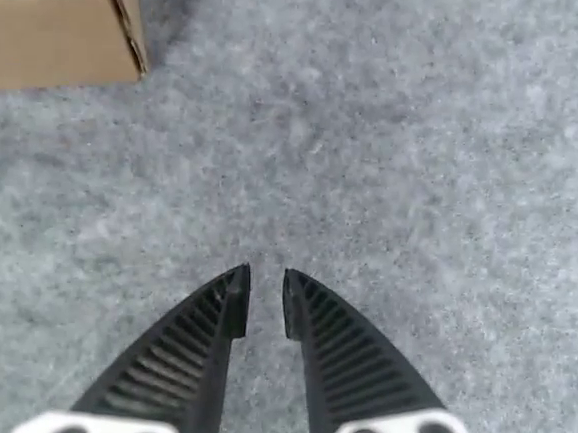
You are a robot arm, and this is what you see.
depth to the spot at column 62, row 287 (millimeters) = 133
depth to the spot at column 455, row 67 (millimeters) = 155
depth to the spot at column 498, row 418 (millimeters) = 149
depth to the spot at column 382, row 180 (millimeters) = 149
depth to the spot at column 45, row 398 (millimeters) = 131
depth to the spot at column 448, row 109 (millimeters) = 154
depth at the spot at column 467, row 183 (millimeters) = 153
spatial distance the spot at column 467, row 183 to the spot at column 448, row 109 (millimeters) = 26
